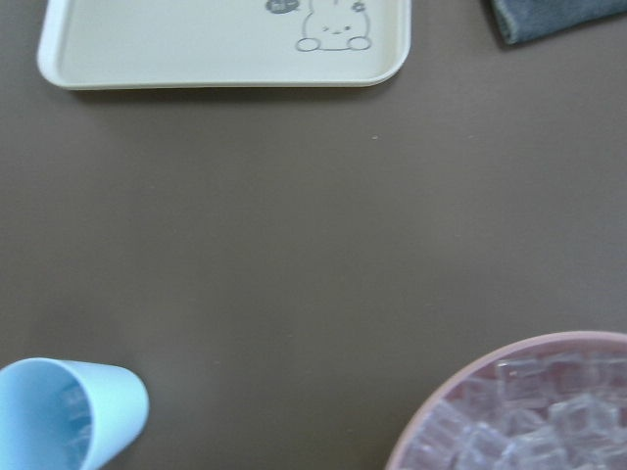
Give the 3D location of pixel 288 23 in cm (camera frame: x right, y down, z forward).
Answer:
(-2.2, -17.3, 37.3)

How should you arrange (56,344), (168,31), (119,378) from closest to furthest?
(119,378)
(56,344)
(168,31)

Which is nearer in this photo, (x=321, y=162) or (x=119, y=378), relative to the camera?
(x=119, y=378)

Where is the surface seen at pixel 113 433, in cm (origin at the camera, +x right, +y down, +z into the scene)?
(-11.7, 11.6, 26.3)

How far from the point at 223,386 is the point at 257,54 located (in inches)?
10.22

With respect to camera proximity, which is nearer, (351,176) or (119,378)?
(119,378)

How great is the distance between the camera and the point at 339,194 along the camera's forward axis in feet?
1.116

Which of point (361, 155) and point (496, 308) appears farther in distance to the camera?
point (361, 155)

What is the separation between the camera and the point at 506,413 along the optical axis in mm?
237

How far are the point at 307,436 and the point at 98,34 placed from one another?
14.48 inches

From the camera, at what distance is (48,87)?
38.5cm

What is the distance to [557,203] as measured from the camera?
323 mm

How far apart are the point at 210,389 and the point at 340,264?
0.127 meters

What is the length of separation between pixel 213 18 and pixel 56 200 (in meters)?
0.198

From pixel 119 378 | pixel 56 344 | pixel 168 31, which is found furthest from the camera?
pixel 168 31

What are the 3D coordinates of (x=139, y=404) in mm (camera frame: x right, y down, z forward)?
(-119, 116, 307)

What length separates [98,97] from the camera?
14.89 inches

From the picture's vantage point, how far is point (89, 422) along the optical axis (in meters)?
0.315

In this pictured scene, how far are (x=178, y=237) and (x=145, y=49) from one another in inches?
6.57

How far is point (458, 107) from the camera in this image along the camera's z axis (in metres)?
0.346

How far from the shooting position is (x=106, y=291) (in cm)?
34.1

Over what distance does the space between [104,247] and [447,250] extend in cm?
25.8

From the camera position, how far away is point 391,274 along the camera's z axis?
1.063 ft
